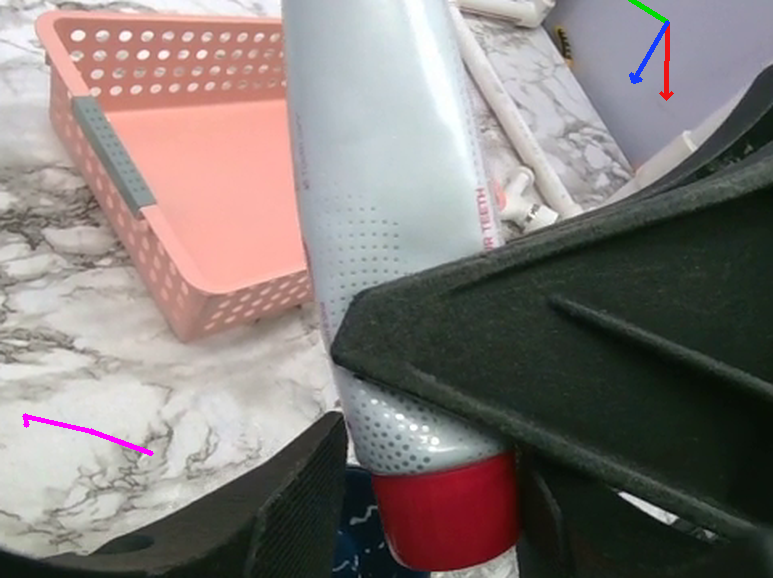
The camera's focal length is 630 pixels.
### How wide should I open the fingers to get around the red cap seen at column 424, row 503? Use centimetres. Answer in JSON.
{"estimate_cm": 2.5}

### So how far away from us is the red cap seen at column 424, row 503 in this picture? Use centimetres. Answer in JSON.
{"estimate_cm": 10.9}

